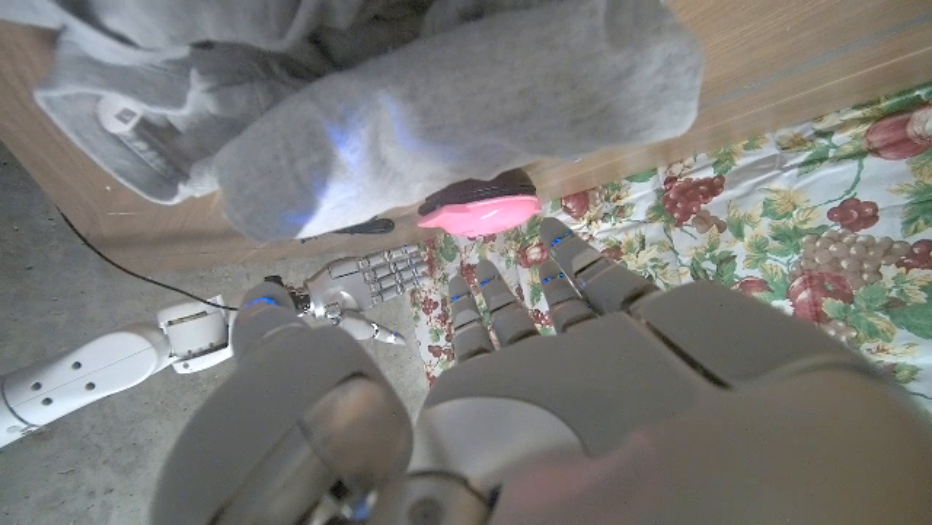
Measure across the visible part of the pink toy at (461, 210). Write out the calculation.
True span ~ 13.6 cm
Edge pixels: (420, 219), (536, 195)
Span in the image = sqrt((536 - 420)**2 + (219 - 195)**2) = 118 px
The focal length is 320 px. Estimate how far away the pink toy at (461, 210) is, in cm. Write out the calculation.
Depth = focal length * true span / span in the image = 320 * 13.6 / 118 = 36.9 cm
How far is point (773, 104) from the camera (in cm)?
35.4
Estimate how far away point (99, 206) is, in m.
0.342
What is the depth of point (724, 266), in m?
0.513
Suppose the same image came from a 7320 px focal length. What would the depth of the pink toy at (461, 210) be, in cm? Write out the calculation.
Depth = focal length * true span / span in the image = 7320 * 13.6 / 118 = 843.7 cm
